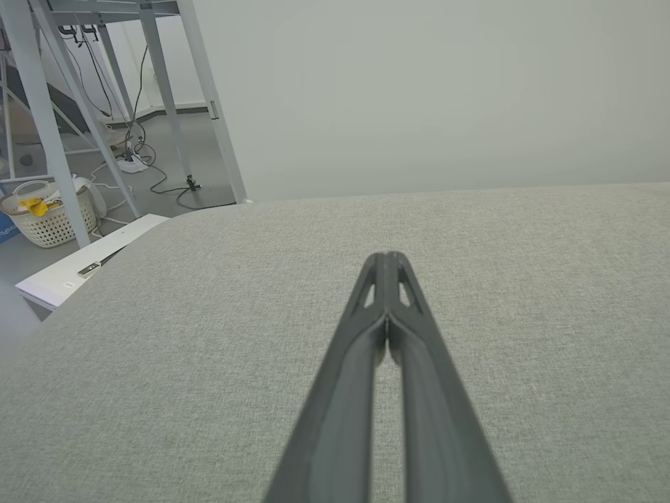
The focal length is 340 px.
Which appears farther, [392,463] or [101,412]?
[101,412]

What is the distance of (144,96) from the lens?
251.3 cm

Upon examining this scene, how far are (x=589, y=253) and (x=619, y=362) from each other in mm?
118

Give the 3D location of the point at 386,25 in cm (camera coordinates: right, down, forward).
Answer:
(7.5, -33.5, 48.6)

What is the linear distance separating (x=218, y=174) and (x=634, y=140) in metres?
1.504

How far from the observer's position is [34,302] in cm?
70.2

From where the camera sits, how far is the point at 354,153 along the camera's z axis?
607 millimetres

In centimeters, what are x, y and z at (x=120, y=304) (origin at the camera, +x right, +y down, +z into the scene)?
(-19.2, 4.7, 32.6)

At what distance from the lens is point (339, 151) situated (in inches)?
24.00

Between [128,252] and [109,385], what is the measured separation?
214 mm

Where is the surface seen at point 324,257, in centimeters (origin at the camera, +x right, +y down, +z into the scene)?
(-1.0, 0.6, 32.7)

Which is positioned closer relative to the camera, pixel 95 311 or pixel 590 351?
pixel 590 351

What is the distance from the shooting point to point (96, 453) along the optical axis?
8.32 inches

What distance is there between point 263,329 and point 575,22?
24.32 inches

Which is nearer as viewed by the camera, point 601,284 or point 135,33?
point 601,284

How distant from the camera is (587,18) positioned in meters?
0.457

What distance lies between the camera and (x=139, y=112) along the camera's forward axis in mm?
2532

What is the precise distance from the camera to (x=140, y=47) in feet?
7.548

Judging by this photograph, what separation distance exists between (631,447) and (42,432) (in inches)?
13.56

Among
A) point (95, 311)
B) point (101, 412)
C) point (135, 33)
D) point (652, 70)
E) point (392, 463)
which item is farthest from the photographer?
point (135, 33)

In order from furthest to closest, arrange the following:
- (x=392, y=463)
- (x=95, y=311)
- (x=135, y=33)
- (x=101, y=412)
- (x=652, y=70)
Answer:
(x=135, y=33)
(x=652, y=70)
(x=95, y=311)
(x=101, y=412)
(x=392, y=463)

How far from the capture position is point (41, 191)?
118.8 cm

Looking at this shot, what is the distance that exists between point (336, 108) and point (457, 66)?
20.5 cm
